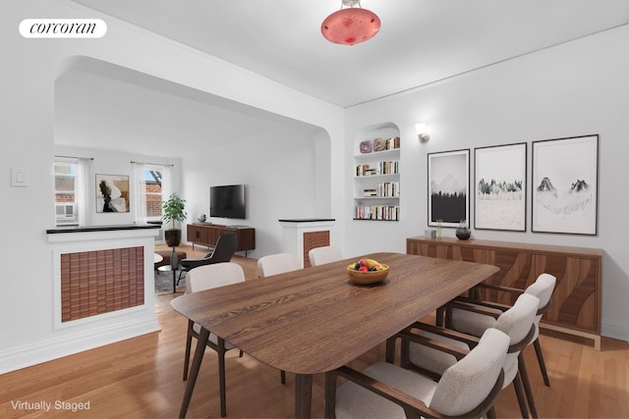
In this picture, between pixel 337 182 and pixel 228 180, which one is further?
pixel 228 180

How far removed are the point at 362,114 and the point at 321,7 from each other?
2302 millimetres

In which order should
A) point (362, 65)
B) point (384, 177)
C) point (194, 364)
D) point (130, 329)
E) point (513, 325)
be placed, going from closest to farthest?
point (513, 325), point (194, 364), point (130, 329), point (362, 65), point (384, 177)

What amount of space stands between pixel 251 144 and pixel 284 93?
3009 millimetres

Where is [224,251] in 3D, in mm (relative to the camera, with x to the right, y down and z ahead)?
(-1181, 555, 3947)

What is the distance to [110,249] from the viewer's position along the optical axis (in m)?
2.59

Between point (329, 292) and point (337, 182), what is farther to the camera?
point (337, 182)

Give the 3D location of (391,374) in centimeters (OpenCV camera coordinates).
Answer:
(34, 74, 134)

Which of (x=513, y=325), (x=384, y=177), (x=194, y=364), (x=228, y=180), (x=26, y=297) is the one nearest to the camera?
(x=513, y=325)

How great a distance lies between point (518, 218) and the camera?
3.20 meters

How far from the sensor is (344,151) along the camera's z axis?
480 cm

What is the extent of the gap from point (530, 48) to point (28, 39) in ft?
14.1

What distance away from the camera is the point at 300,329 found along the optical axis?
3.82ft

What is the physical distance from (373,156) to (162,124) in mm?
3855

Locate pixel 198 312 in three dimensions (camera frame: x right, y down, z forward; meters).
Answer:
(-0.52, 0.46, 1.33)

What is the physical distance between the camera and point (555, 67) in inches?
116

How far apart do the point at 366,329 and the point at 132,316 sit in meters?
2.44

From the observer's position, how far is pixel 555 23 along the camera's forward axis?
2580 millimetres

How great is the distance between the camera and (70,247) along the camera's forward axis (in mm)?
2352

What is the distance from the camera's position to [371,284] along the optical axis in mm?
1771

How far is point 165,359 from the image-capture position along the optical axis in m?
2.26

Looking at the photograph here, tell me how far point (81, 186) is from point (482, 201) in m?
8.76

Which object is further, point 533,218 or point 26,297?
point 533,218
